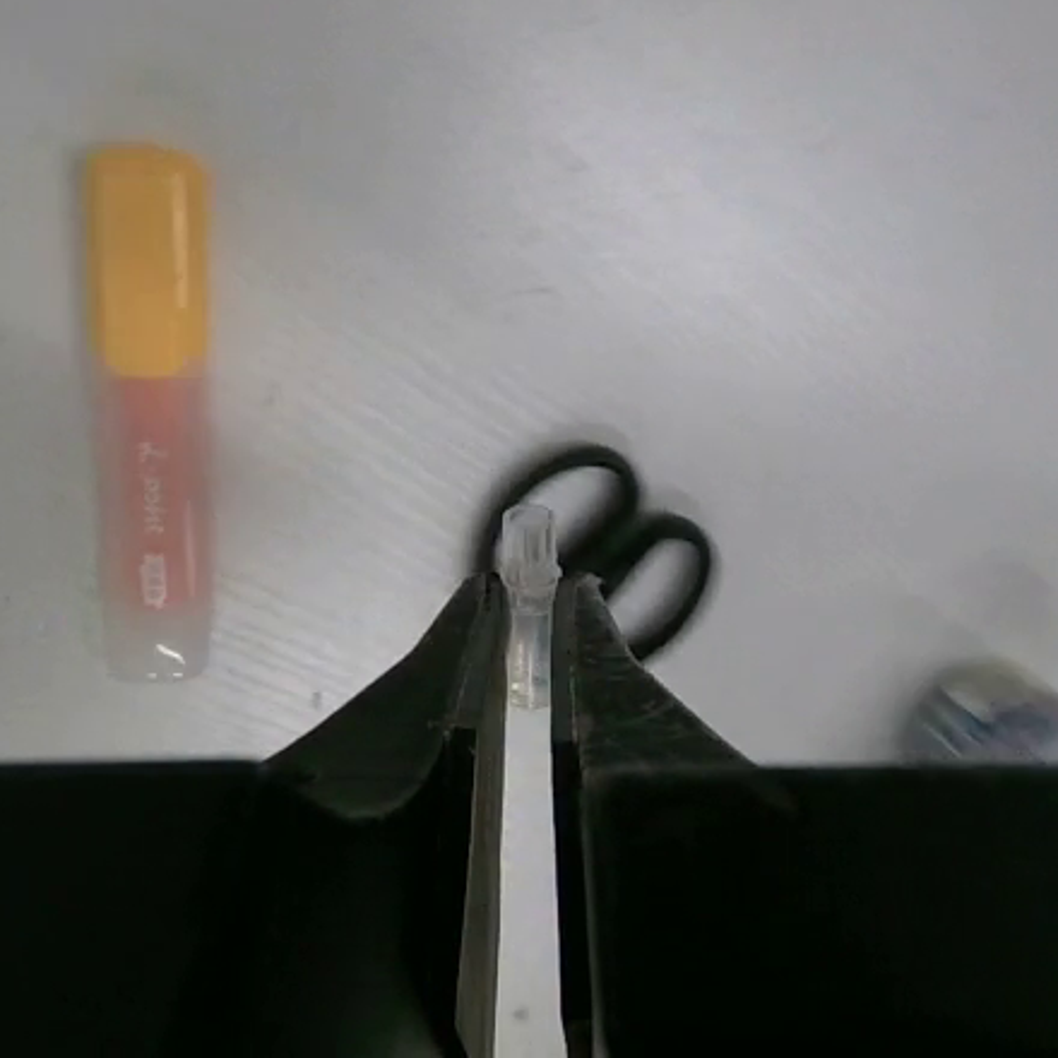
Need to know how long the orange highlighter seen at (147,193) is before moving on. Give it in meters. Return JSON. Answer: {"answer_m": 0.120}
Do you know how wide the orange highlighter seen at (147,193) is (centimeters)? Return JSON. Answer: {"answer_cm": 2.1}
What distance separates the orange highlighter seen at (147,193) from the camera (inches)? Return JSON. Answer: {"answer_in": 7.2}
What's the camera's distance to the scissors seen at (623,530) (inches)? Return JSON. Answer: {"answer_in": 9.7}
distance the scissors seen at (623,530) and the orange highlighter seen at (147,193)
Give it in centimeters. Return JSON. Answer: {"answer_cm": 13.4}
